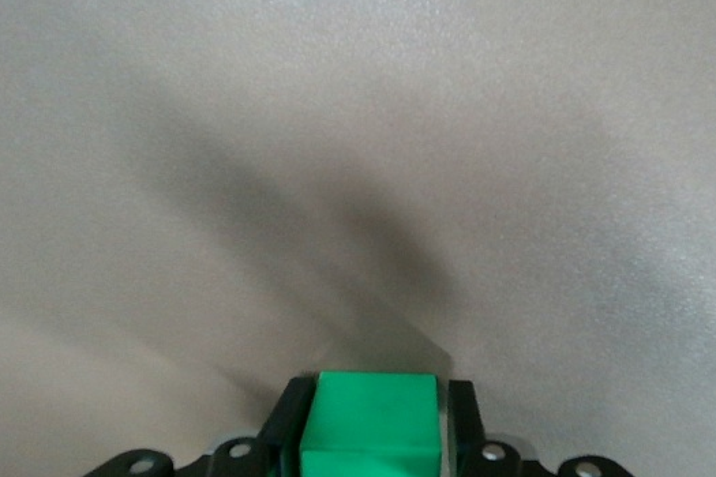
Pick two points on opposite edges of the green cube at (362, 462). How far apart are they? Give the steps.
True size ≈ 3.0 cm
Edge pixels: (300, 462), (441, 462)
Size in pixels = 441 − 300 = 141 px
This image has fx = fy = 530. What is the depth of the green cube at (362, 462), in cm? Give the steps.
Distance = focal length × true size ÷ size in pixels = 530 × 3.0 ÷ 141 = 11.3 cm
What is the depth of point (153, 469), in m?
0.108
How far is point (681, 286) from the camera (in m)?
0.146
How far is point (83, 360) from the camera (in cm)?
15.3
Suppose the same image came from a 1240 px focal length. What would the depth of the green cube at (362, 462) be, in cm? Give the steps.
Distance = focal length × true size ÷ size in pixels = 1240 × 3.0 ÷ 141 = 26.4 cm
